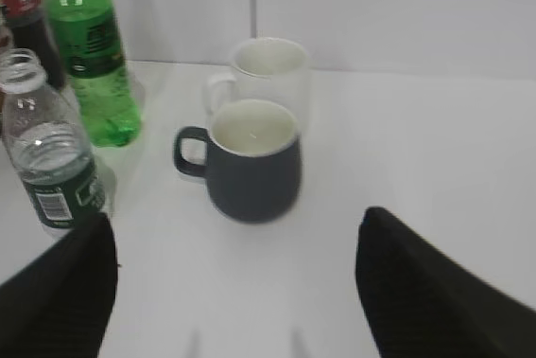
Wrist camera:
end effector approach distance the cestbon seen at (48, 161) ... 21 cm.
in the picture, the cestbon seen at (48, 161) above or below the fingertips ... Above.
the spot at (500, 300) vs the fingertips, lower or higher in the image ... Lower.
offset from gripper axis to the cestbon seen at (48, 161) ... Left by 13 cm, then down by 8 cm.
